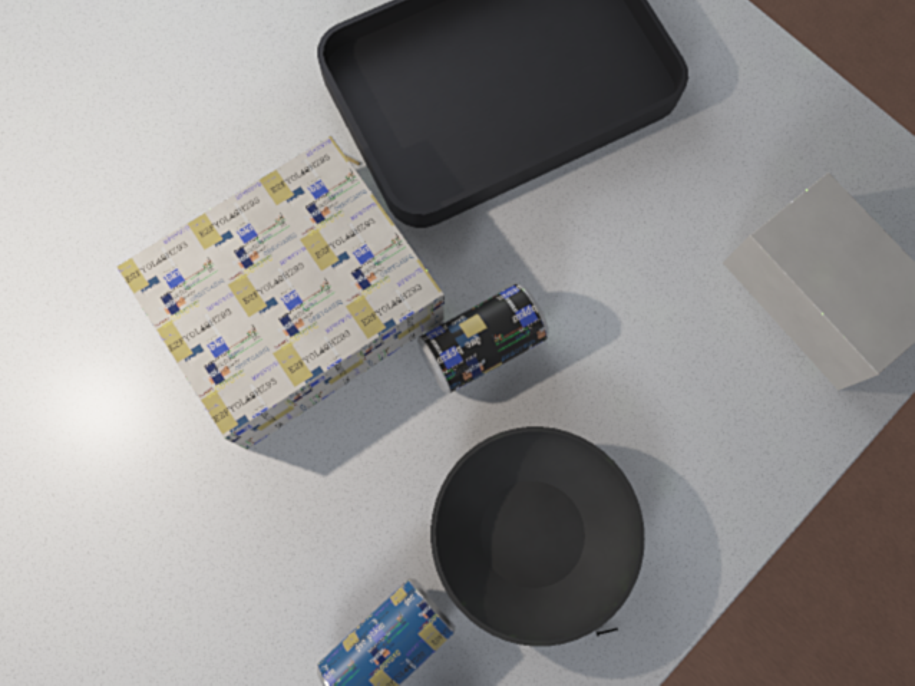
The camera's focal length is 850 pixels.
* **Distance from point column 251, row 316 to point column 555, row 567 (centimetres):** 38.5
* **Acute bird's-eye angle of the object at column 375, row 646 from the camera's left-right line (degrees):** 42
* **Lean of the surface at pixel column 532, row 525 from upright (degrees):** 90
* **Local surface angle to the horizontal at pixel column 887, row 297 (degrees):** 0
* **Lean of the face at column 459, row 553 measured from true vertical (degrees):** 54
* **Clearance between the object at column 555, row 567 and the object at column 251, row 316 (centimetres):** 13.2
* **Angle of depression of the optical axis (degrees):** 77
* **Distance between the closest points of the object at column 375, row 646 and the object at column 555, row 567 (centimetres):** 1.2
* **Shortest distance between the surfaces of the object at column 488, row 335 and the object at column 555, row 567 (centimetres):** 6.1
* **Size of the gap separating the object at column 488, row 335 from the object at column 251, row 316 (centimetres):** 0.8
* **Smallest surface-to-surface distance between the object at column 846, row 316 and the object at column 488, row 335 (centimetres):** 21.5
